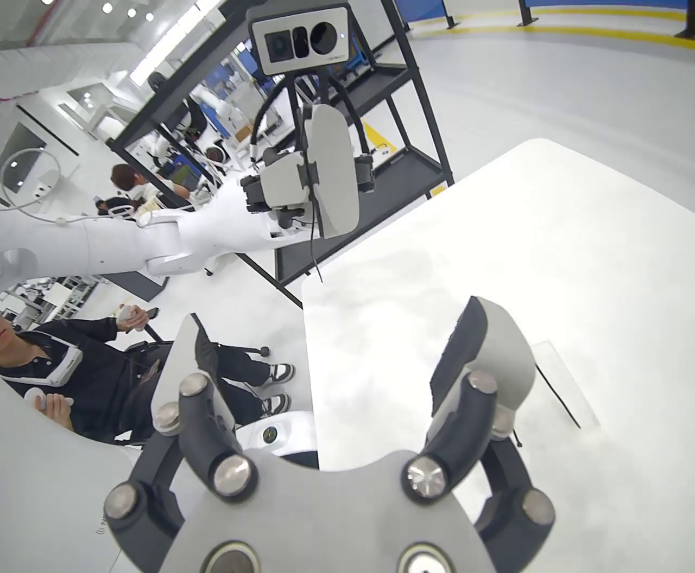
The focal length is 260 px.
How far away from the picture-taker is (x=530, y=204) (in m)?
0.412

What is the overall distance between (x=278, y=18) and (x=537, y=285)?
0.401 meters

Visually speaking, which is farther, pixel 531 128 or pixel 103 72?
pixel 103 72

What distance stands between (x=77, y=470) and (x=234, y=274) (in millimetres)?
1887

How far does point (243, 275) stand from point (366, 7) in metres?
3.699

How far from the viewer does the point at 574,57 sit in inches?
54.94

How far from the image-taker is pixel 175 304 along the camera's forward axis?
2363mm

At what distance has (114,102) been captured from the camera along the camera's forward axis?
3.389 meters

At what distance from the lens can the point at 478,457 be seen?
63 millimetres

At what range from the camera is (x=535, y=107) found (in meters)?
1.355

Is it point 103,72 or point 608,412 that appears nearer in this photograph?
point 608,412

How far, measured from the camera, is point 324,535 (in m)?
0.050

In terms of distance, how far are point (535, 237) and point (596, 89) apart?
5.410ft

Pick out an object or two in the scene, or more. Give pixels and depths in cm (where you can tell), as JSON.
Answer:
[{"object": "clear flat sheet", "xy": [560, 379]}, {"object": "black metal rack", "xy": [412, 125], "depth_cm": 183.9}, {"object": "zip tie", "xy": [313, 242]}]

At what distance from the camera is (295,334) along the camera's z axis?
4.487ft

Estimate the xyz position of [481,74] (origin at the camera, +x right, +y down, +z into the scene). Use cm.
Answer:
(110.6, -160.9, 184.2)

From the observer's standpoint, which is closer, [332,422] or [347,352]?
[332,422]

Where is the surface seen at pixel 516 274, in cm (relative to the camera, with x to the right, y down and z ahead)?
(25.9, -1.4, 36.7)
